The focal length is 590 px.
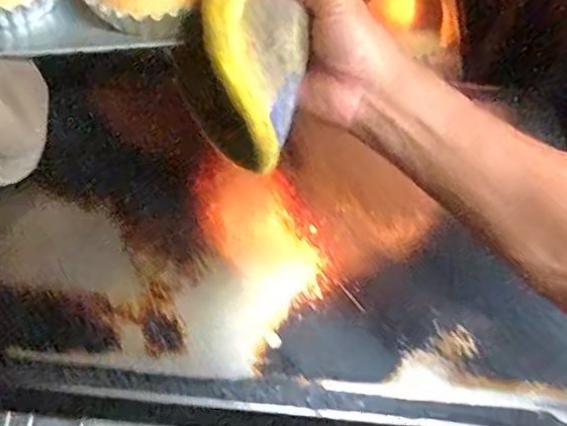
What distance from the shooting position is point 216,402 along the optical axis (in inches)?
16.31

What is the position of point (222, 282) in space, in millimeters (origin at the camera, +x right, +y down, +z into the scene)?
(-46, 53, 449)

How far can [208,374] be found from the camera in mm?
414

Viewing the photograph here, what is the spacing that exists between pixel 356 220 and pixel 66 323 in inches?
9.36

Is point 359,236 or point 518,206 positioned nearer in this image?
point 518,206

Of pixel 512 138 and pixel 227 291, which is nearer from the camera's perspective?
pixel 512 138

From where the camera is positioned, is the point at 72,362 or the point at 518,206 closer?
the point at 518,206

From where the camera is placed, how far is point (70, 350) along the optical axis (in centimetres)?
40.5

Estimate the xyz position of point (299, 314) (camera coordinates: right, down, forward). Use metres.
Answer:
(0.011, 0.074, 0.447)

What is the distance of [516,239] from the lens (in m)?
0.369

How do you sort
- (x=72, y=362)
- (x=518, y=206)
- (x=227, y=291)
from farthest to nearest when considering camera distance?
(x=227, y=291)
(x=72, y=362)
(x=518, y=206)

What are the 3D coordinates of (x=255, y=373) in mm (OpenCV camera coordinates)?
(-21, 112, 420)

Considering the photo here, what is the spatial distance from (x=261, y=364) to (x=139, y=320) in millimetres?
92

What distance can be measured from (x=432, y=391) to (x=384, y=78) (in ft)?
0.715

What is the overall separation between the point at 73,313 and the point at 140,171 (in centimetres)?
12.5

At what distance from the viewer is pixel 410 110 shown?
380mm

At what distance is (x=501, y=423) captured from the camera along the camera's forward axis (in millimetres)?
432

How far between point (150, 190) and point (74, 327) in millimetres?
124

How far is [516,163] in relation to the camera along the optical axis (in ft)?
1.195

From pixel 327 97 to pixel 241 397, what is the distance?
0.698 ft

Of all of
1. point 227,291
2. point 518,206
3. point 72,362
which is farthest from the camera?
point 227,291

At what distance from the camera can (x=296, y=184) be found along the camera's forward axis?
0.503m

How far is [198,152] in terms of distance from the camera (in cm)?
47.6
